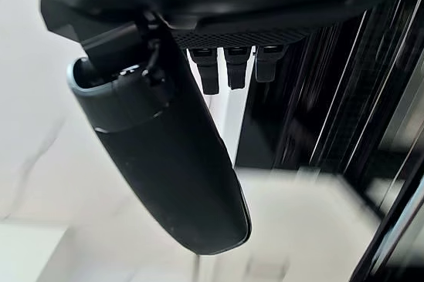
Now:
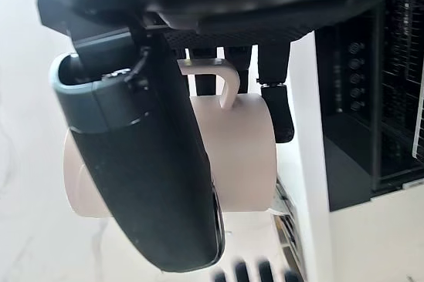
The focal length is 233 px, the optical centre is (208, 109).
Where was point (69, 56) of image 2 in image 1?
on the gripper
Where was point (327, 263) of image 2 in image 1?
hidden
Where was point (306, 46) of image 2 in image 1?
hidden
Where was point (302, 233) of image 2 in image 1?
hidden
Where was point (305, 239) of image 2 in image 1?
hidden
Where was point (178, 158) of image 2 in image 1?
on the gripper
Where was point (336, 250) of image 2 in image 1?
hidden
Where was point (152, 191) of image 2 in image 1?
on the gripper
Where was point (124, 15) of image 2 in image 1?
on the gripper
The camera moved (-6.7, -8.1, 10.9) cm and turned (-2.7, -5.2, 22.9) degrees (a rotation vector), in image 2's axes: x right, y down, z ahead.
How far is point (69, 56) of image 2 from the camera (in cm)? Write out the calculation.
Match in image 1: it moves with the camera, so can't triangulate
Depth ≈ 6.5 cm
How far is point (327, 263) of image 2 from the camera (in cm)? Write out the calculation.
Match in image 1: hidden, so can't triangulate
Depth ≈ 51.3 cm
